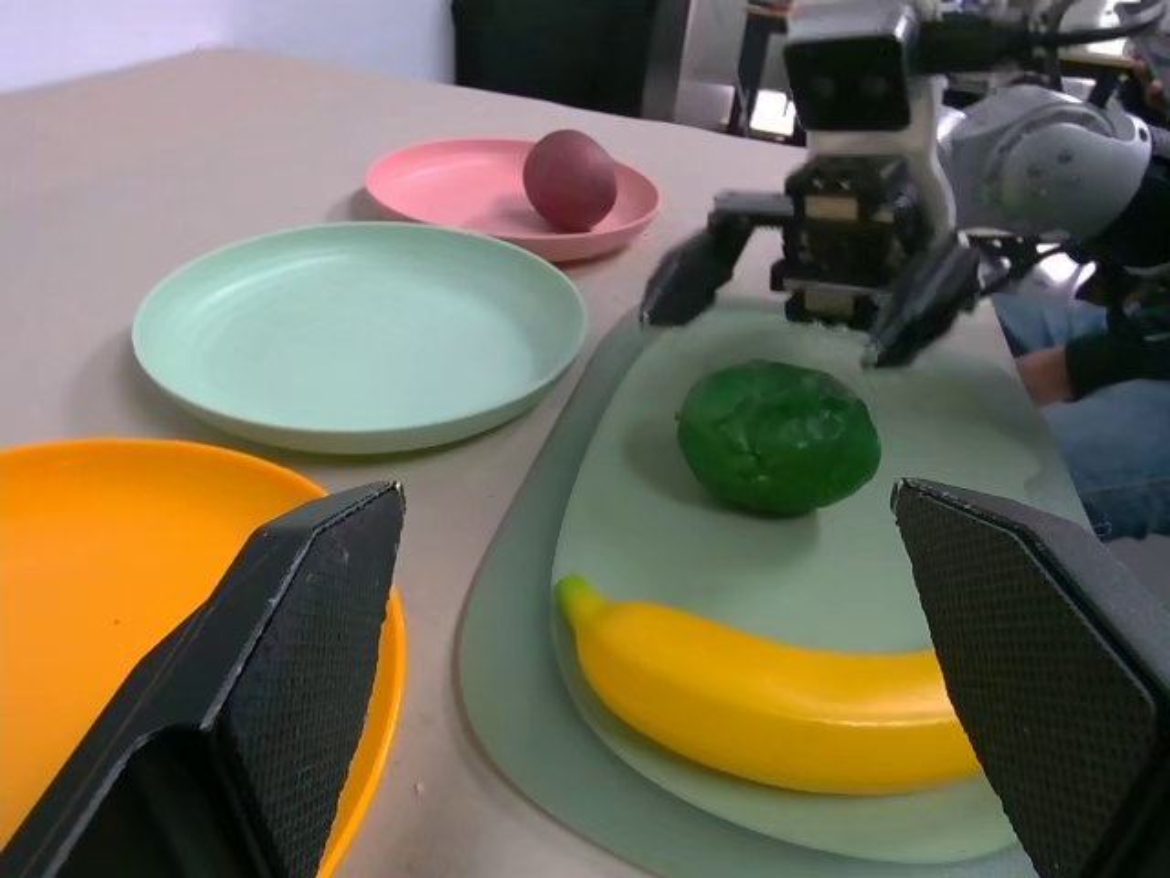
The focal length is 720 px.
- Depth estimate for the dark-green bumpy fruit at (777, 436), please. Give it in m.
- 0.235m
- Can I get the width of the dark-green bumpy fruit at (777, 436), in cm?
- 6.3cm
